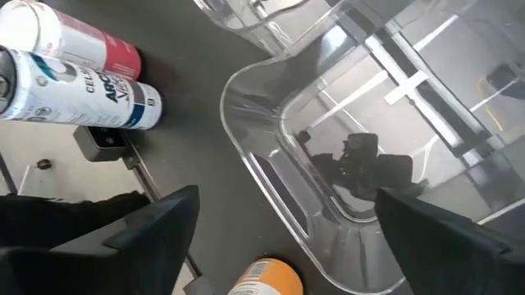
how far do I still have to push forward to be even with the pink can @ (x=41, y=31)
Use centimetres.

16cm.

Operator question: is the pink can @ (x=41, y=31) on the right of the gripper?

no

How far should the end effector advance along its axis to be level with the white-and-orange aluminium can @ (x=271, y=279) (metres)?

The white-and-orange aluminium can @ (x=271, y=279) is 0.09m ahead.

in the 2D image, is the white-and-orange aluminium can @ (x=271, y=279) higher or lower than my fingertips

The white-and-orange aluminium can @ (x=271, y=279) is lower in the 2D image.

